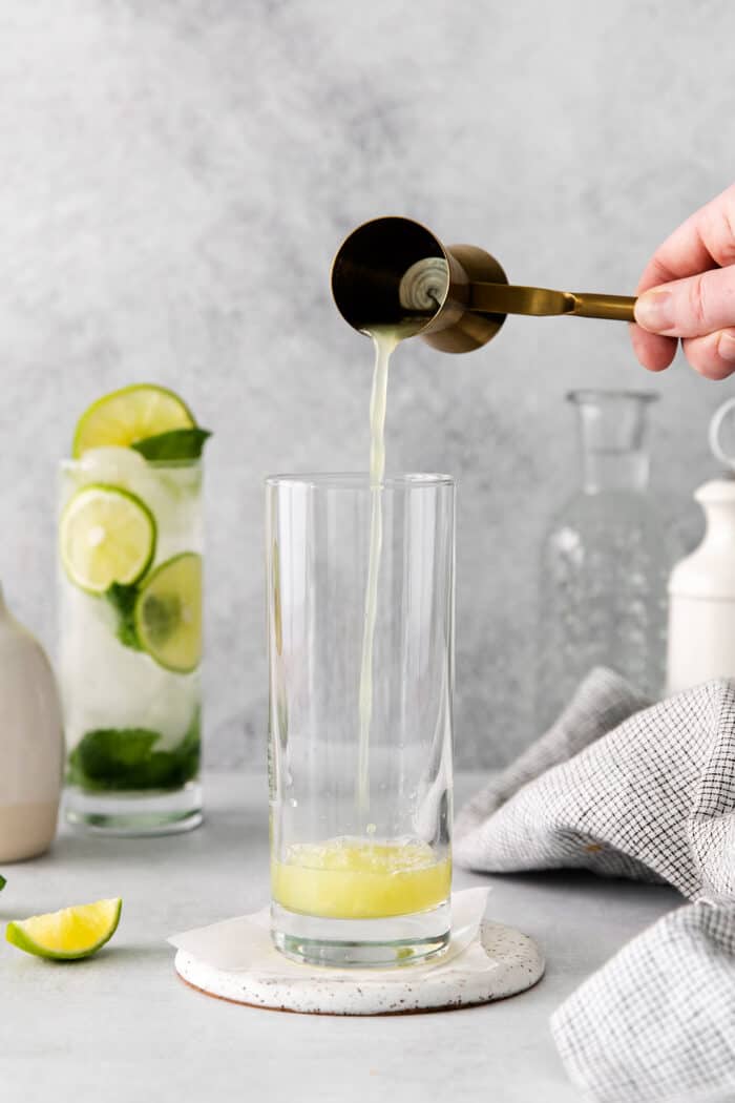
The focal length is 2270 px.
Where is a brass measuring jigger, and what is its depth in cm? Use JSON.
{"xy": [442, 288], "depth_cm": 79.2}
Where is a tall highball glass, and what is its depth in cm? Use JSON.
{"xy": [359, 715], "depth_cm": 70.6}
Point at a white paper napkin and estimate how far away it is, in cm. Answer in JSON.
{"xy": [268, 958], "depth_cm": 71.9}
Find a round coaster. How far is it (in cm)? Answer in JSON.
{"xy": [382, 990], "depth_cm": 69.2}
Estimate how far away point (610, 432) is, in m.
1.00
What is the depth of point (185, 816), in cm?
92.0
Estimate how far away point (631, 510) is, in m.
1.00
